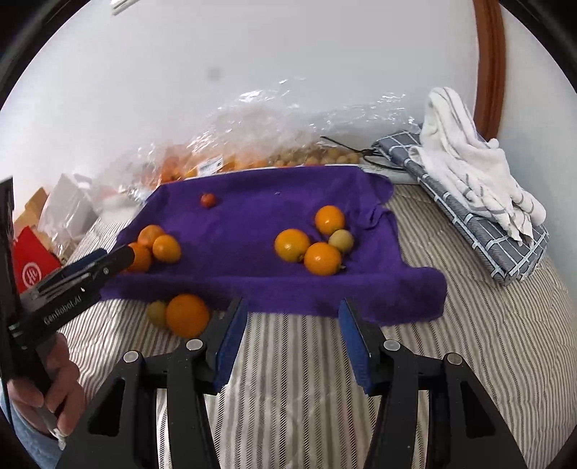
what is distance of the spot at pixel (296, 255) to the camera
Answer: approx. 20.6 centimeters
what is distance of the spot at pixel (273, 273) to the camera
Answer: approx. 21.3 centimeters
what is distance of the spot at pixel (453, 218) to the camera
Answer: approx. 22.6 centimeters
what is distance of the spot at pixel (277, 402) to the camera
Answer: approx. 13.1 centimeters
